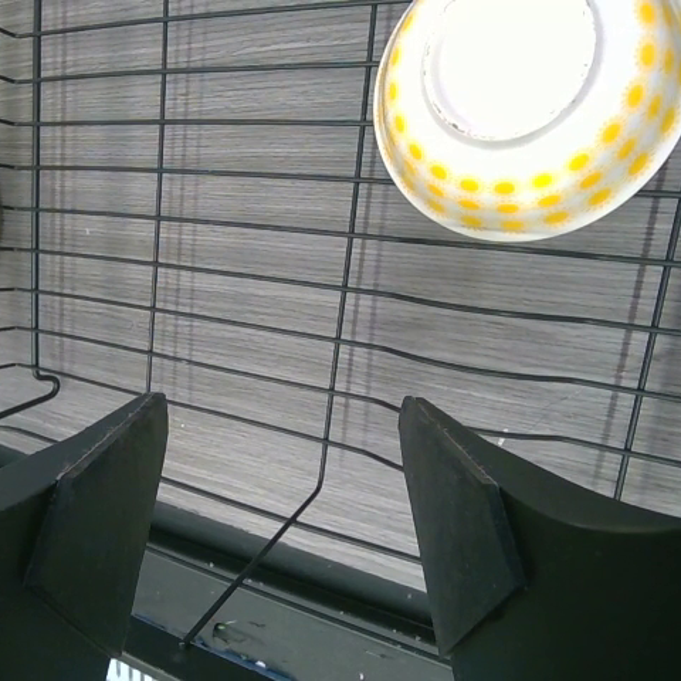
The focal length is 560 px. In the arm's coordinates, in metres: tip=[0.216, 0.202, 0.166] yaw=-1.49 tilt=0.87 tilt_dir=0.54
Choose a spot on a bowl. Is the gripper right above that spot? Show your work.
Bowl: pixel (525, 114)
Going straight down, the gripper lands at: (421, 344)
Offset right in the image: about 0.050 m
Offset up in the image: about 0.088 m
Image right, in the arm's axes = (cos(yaw), sin(yaw)) = (cos(-1.49), sin(-1.49)) = (0.081, -0.997)
Image up, in the arm's axes = (-sin(yaw), cos(yaw)) = (0.997, 0.081)
Move = offset right * image right + offset up * image up = 0.050 * (0.081, -0.997) + 0.088 * (0.997, 0.081) = (0.092, -0.043) m
Goal = tip + move = (0.216, 0.202) + (0.092, -0.043) = (0.308, 0.159) m
Length of the move = sqrt(0.092^2 + (-0.043)^2) = 0.102 m
Lined up (within 0.02 m)? 0.102 >= 0.02, so no
